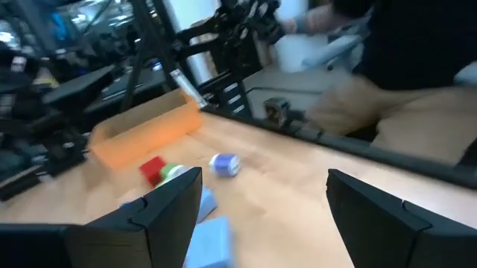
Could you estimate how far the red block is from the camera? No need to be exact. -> 42cm.
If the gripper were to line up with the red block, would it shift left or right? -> Left.
